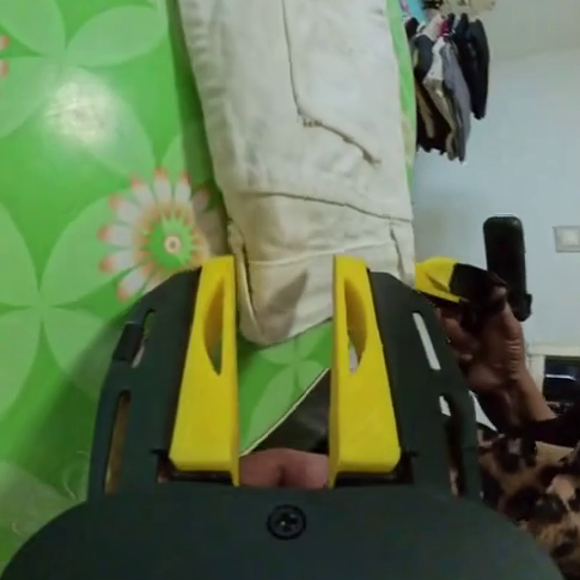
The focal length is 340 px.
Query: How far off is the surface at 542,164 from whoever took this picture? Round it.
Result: approximately 1.6 meters
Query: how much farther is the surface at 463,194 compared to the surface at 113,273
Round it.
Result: approximately 1.8 meters
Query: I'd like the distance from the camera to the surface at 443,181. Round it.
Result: approximately 2.0 meters
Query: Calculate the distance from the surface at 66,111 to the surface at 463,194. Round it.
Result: approximately 2.2 meters
